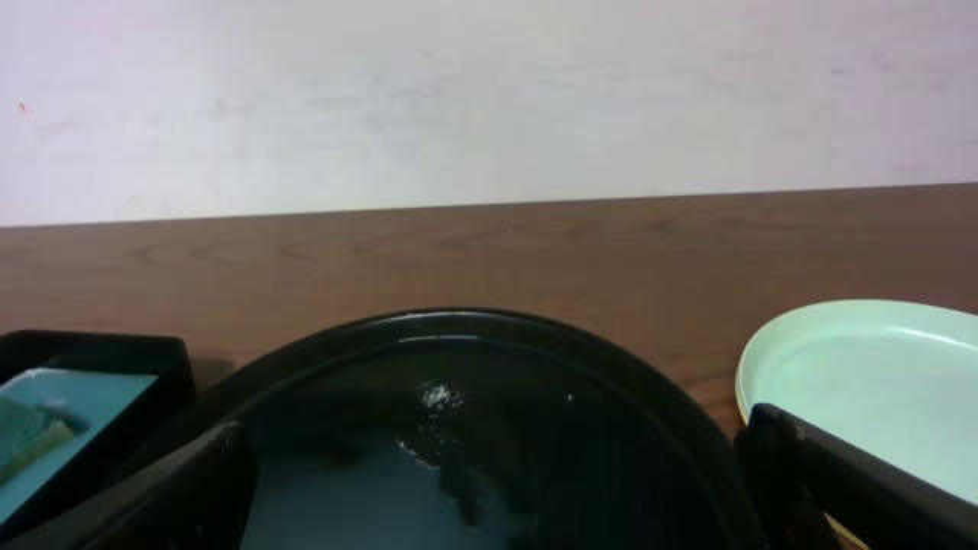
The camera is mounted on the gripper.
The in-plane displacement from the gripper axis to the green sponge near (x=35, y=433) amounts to 286 millimetres left and 151 millimetres down.
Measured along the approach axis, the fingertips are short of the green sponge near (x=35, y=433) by 168 millimetres.
